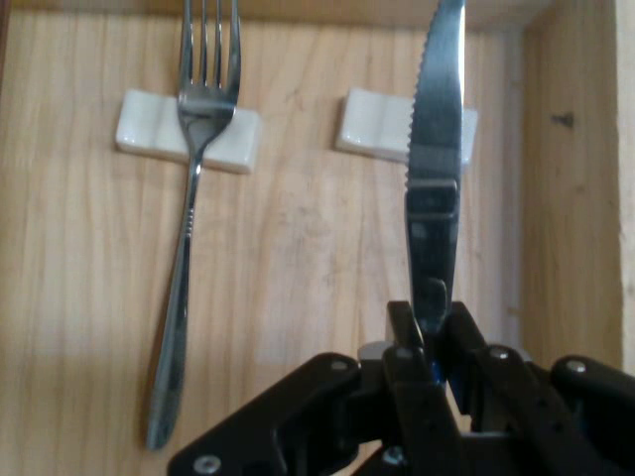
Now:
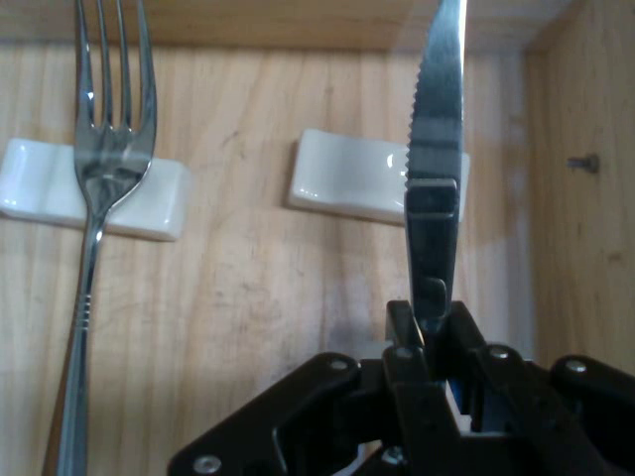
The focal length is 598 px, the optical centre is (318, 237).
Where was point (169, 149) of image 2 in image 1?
[244, 101]
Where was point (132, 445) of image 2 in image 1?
[220, 321]
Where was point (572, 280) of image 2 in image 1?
[551, 208]
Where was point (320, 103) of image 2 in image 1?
[362, 68]
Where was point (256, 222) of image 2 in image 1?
[311, 161]
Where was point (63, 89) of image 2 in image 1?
[162, 52]
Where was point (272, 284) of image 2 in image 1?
[323, 208]
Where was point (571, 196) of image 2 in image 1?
[553, 145]
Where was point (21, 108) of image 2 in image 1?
[129, 67]
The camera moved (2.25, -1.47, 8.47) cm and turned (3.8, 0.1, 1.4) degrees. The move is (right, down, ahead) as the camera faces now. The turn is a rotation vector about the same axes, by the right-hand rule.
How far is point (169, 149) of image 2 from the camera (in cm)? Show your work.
Match in image 1: (244, 101)
Lens distortion: small
Corrected for the turn = (244, 101) rotated by (-3.8, -0.1, -1.4) degrees = (241, 144)
Parallax in x = 241 − 169 = 72 px
Pixels from centre = 241 − 318 = -77 px
Depth = (focal length × move right − pixels from centre × move ahead) ÷ parallax = (598 × 2.25 − (-77) × 8.47) ÷ 72 = (1345.5 − (-652.19)) ÷ 72 = 1997.69 ÷ 72 = 27.7 cm
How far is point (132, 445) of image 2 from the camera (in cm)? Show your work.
Match in image 1: (220, 321)
Lens distortion: small
Corrected for the turn = (220, 321) rotated by (-3.8, -0.1, -1.4) degrees = (220, 364)
Parallax in x = 220 − 132 = 88 px
Pixels from centre = 220 − 318 = -98 px
Depth = (focal length × move right − pixels from centre × move ahead) ÷ parallax = (598 × 2.25 − (-98) × 8.47) ÷ 88 = (1345.5 − (-830.06)) ÷ 88 = 2175.56 ÷ 88 = 24.7 cm
